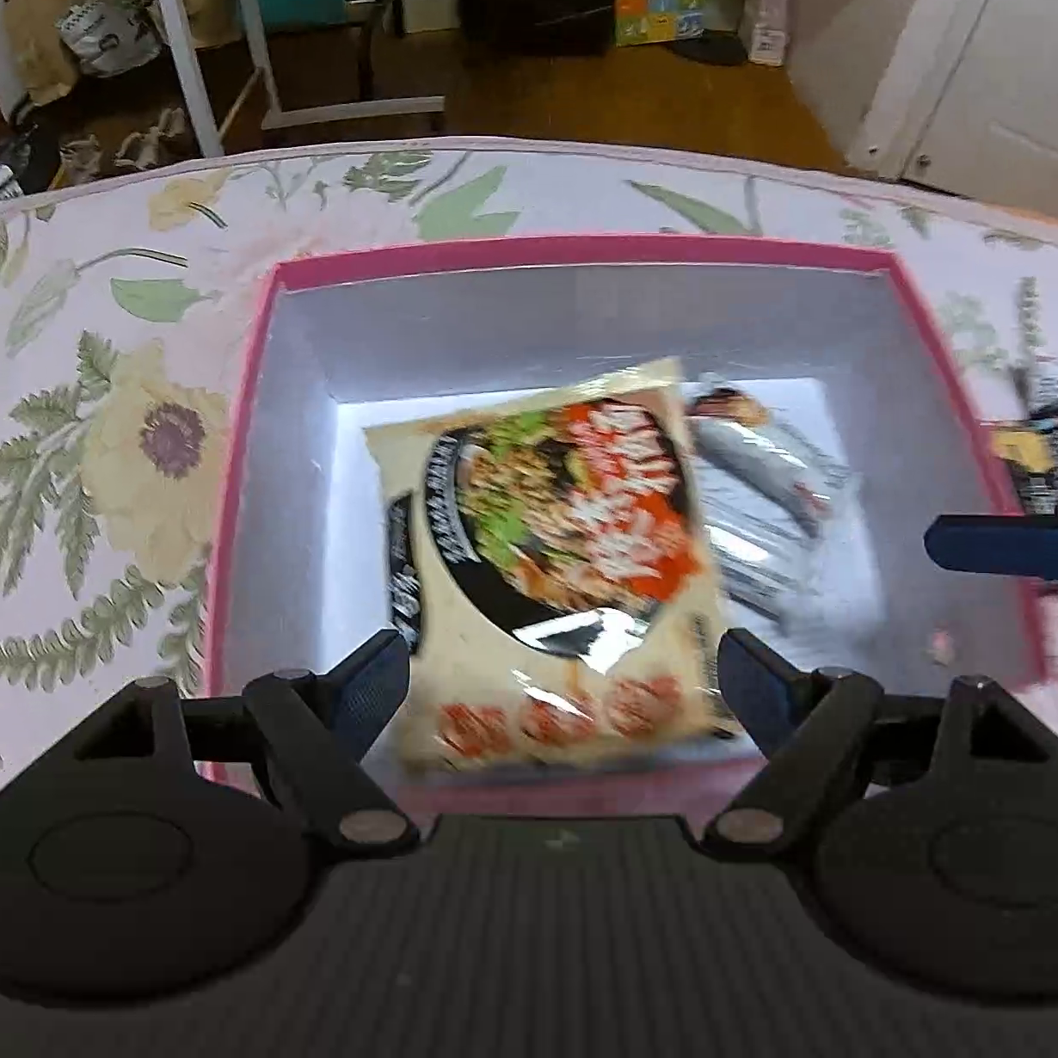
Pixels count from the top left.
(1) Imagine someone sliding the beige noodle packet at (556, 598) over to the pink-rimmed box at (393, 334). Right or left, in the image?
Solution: left
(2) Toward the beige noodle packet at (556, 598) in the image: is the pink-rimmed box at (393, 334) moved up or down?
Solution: down
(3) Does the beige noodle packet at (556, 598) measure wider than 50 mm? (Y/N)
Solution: Y
